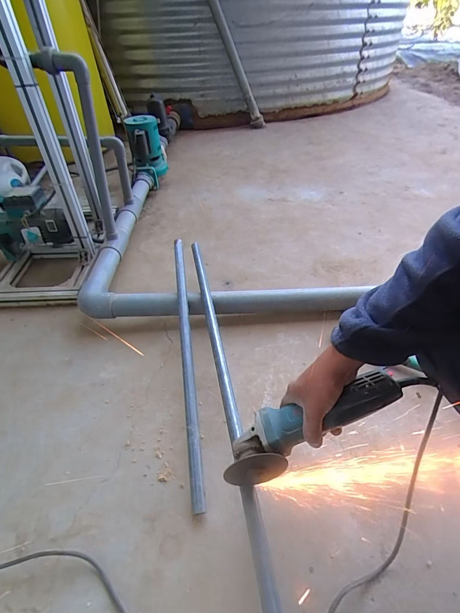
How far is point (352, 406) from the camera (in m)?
0.471
